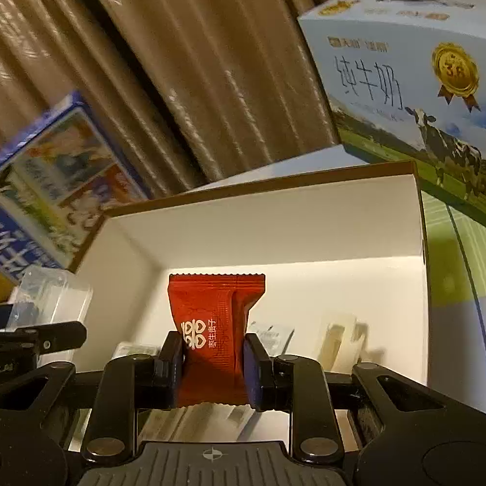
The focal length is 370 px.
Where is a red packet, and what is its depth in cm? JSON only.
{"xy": [208, 305], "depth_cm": 14.5}
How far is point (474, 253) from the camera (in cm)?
28.8
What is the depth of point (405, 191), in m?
0.262
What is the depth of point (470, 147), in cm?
25.4
